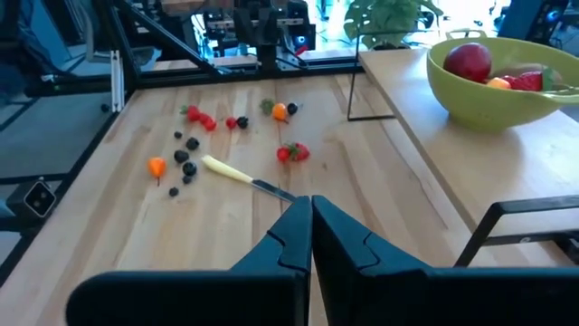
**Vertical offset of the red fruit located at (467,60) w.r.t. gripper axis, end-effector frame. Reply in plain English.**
Jog 4.7 centimetres up.

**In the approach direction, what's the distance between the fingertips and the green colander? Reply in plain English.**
Looks like 18.5 centimetres.

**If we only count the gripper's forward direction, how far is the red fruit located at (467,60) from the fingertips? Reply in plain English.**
23.6 centimetres more.

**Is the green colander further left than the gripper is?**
Nope

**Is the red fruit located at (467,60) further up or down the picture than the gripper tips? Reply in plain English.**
The red fruit located at (467,60) is further up in the picture.

